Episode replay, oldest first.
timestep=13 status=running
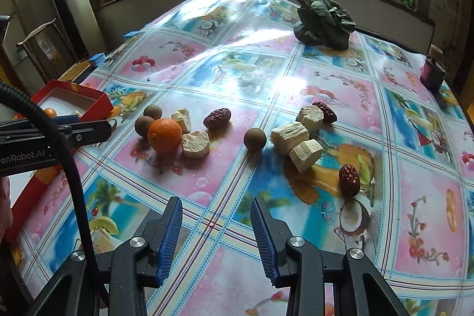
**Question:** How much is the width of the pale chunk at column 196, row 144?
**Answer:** approximately 1 inch

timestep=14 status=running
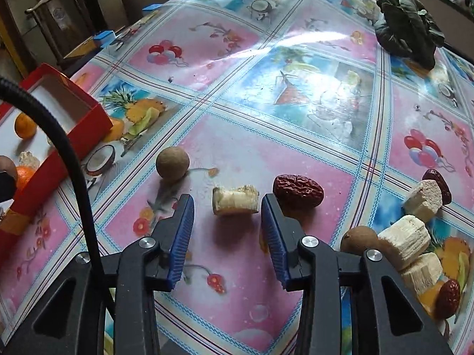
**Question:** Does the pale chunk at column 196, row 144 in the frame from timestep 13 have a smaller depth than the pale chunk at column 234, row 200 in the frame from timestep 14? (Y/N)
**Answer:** N

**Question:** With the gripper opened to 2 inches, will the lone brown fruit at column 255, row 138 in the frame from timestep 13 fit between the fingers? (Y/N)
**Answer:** Y

